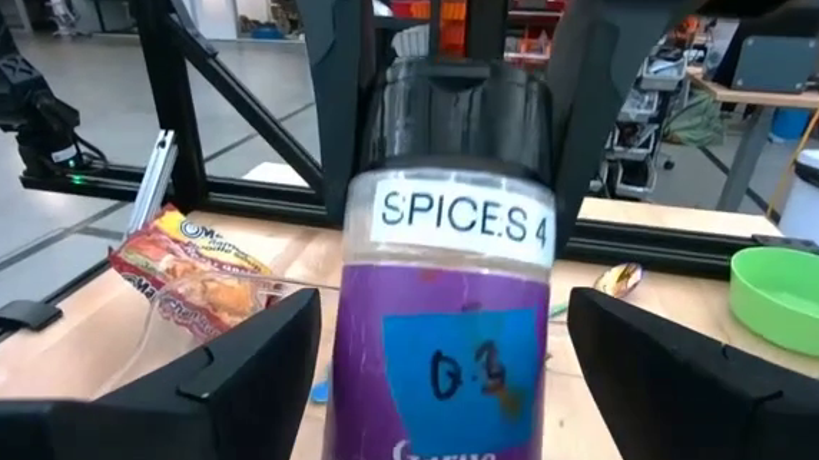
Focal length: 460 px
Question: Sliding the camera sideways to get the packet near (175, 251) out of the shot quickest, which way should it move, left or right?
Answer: right

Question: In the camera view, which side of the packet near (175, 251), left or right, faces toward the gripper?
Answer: right

